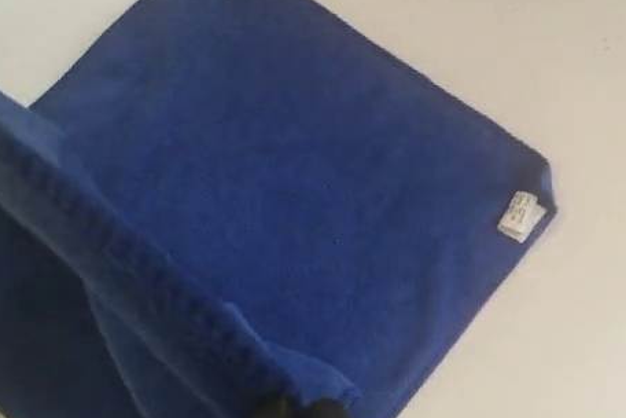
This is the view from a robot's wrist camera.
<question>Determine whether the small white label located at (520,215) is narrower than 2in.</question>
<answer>yes</answer>
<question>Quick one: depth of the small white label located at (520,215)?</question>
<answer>15.8in</answer>
